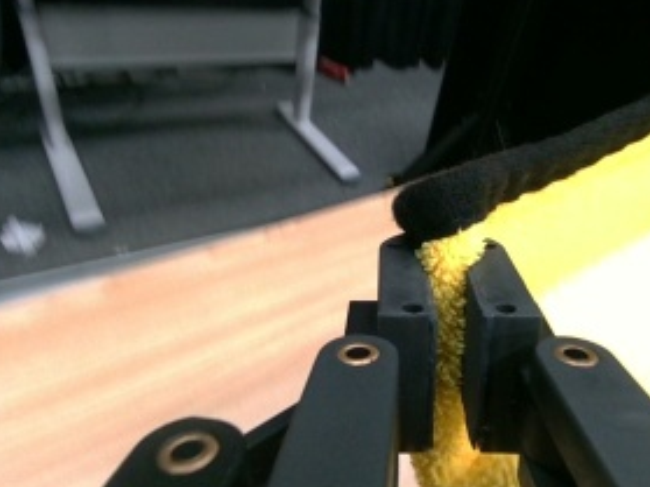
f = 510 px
**Question:** Camera distance of the spot at pixel 71,50? (in cm)
**Answer:** 137.1 centimetres

**Question:** checking depth order, the spot at pixel 280,346 or the spot at pixel 623,171 nearer the camera?
**Answer:** the spot at pixel 623,171

**Question:** what depth is the spot at pixel 637,152 at
(in cm)
**Answer:** 12.6 centimetres

**Question:** Tell me which of the spot at pixel 182,231 and the spot at pixel 82,429 sits nearer to the lens.
**Answer:** the spot at pixel 82,429

**Question:** What distance is the spot at pixel 206,217 from the camera at? (in cm)
**Answer:** 134.4 centimetres

**Question:** Give the 3D distance separating the spot at pixel 206,217 and the spot at pixel 280,346. (in cm)
**Answer:** 106.1 centimetres

**Question:** Compute the norm of the vector from the spot at pixel 71,50 to the spot at pixel 623,171. (in cm)
**Answer:** 151.6 centimetres

